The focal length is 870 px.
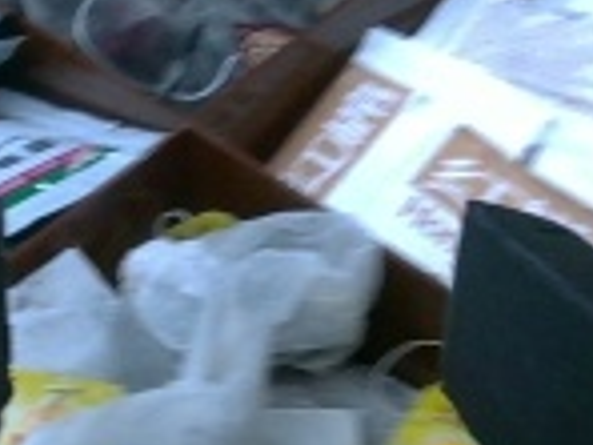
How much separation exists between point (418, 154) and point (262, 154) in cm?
3.7

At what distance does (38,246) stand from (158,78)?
0.07m

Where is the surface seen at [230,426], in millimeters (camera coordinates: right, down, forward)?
(-10, 31, 133)

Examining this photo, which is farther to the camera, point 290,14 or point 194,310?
point 290,14

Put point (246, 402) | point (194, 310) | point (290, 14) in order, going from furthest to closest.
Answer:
point (290, 14)
point (194, 310)
point (246, 402)

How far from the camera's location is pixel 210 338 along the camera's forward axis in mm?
141

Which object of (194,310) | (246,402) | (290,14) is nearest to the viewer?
(246,402)

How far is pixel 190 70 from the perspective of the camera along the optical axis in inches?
8.79

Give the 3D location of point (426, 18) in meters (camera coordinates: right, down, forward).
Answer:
(0.034, -0.055, 0.244)

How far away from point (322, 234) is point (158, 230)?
42 mm

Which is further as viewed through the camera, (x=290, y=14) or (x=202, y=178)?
(x=290, y=14)

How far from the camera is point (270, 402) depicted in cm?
16.7

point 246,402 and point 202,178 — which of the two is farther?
point 202,178

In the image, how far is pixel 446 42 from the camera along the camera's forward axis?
23.4 cm

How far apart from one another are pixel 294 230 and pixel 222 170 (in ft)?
0.09

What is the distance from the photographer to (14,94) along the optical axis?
0.23 m

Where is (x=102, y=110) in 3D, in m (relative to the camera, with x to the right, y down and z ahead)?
(-0.048, -0.027, 0.208)

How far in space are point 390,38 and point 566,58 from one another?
0.04m

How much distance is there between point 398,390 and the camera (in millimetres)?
177

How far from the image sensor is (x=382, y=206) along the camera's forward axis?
0.653 ft

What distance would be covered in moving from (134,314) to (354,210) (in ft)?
0.19

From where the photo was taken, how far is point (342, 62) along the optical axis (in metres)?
0.22

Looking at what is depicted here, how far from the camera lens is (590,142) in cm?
20.9
